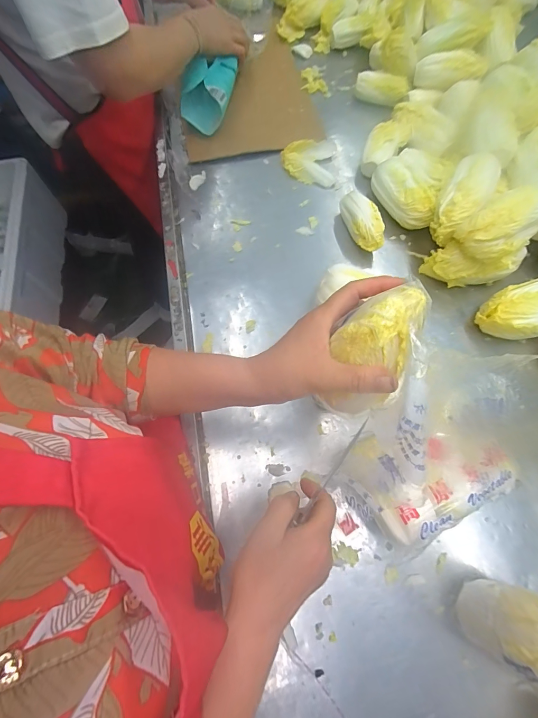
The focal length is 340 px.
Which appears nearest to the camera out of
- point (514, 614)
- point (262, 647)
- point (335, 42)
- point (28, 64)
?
point (262, 647)

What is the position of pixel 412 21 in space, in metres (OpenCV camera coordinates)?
(0.285, -0.670, 0.670)

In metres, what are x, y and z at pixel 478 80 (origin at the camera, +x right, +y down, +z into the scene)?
(0.379, -0.505, 0.612)

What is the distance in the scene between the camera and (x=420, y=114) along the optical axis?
2.032 feet

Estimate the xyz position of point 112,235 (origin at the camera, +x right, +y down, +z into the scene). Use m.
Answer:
(-0.672, -0.533, 1.453)

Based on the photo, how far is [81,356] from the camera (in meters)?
0.300

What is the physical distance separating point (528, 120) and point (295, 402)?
1.923 feet

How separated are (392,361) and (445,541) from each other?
32.1 cm

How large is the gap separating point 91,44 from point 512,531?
2.653ft

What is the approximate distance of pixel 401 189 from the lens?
56.0cm

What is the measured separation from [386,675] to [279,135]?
0.854 m

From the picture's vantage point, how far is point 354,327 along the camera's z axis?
248mm

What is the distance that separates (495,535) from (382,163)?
1.950 ft

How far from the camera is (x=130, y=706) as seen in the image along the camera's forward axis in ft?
0.558

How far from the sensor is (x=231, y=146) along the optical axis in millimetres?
654

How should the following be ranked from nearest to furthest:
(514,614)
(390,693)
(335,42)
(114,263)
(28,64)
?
(514,614)
(390,693)
(28,64)
(335,42)
(114,263)

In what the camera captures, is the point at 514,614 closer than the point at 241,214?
Yes

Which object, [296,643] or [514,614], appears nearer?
[514,614]

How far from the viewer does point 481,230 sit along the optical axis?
1.519 ft

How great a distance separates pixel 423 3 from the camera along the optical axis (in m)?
0.665

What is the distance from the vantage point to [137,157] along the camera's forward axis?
64.0 centimetres

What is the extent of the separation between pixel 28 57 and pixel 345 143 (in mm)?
536

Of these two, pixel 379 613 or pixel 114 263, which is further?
pixel 114 263
